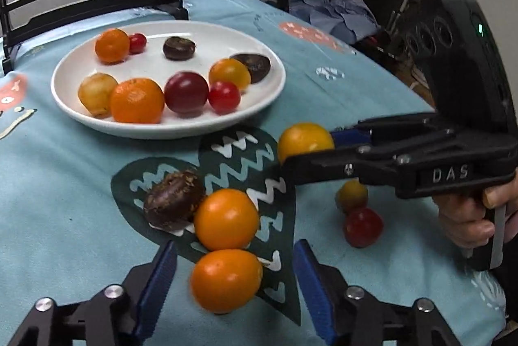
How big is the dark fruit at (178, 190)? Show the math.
True span ≈ 4.0 cm
Opposite edges: (157, 227), (191, 170)
Span in pixels = √((191 − 157)² + (227 − 170)²) = 66 px
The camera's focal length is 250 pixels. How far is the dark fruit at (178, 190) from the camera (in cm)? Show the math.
Distance = focal length × true span ÷ span in pixels = 250 × 4.0 ÷ 66 = 15.2 cm
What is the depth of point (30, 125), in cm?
18.6
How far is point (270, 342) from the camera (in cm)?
12.2
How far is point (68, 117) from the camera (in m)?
0.20
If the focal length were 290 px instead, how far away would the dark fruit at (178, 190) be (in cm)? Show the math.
Distance = focal length × true span ÷ span in pixels = 290 × 4.0 ÷ 66 = 17.6 cm
